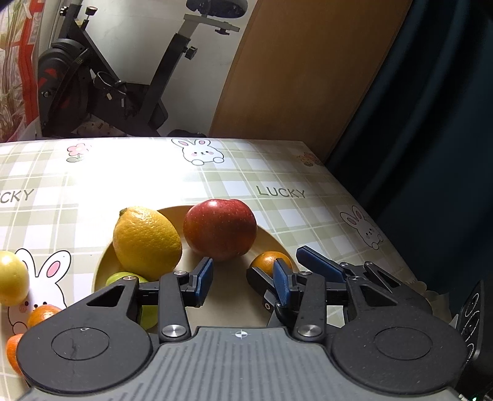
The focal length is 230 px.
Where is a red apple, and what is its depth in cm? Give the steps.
Location: (219, 229)
Endpoints: (186, 239), (254, 218)
Apparent size = √((254 - 186)² + (239 - 218)²) = 71 px
True size ≈ 6.6 cm
Depth = focal length × true size / apparent size = 230 × 6.6 / 71 = 21.4 cm
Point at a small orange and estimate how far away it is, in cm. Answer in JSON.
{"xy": [266, 259], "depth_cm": 20.2}
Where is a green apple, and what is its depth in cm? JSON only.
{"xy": [149, 311], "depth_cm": 13.7}
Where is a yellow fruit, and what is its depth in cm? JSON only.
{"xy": [146, 241], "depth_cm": 16.0}
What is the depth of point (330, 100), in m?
0.469
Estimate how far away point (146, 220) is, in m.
0.167
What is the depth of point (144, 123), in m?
0.862
